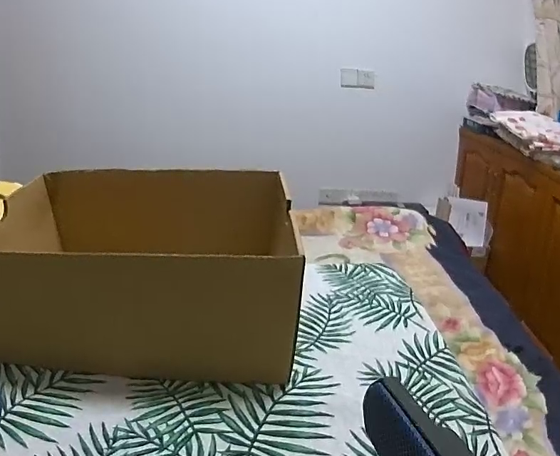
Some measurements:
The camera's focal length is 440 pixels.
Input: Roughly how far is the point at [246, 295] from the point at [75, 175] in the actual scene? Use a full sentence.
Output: A straight line from the point at [246, 295] to the point at [75, 175] would be 12.7 in long.
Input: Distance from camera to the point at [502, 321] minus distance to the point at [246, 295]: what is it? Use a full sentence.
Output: The point at [502, 321] sits deeper in the scene than the point at [246, 295], by 24.3 in.
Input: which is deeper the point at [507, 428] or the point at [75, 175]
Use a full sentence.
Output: Given the point at [507, 428] and the point at [75, 175], the farther one from the lens is the point at [507, 428].
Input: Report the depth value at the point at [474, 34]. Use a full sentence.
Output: The point at [474, 34] has a depth from the camera of 79.2 in.
